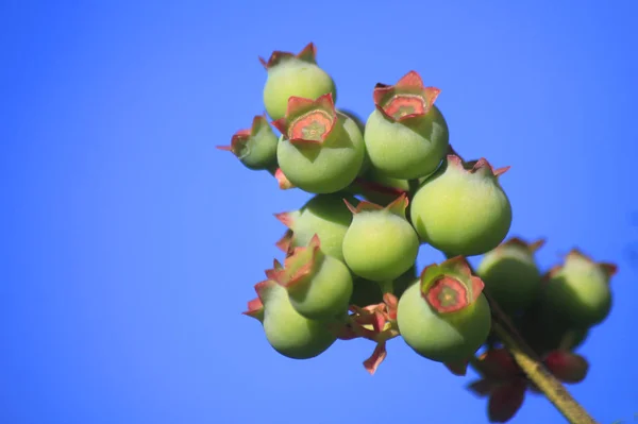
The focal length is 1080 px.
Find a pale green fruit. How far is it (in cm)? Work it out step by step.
Position in the image: (462, 208)
Edge pixels: (412, 201), (510, 216)
Span in pixels = sqrt((510 - 412)^2 + (216 - 201)^2) = 99 px
Actual span: about 1.1 cm
Distance = focal length * actual span / span in pixels = 1080 * 1.1 / 99 = 12.0 cm
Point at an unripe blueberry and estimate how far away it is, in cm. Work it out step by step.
Position in the image: (406, 130)
Edge pixels: (406, 74), (406, 179)
Span in pixels = 179 - 74 = 105 px
Actual span: about 1.2 cm
Distance = focal length * actual span / span in pixels = 1080 * 1.2 / 105 = 12.3 cm
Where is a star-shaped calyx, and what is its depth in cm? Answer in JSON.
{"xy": [307, 120], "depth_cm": 13.2}
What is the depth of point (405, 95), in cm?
13.0
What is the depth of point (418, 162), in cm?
12.6
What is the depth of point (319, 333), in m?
0.130
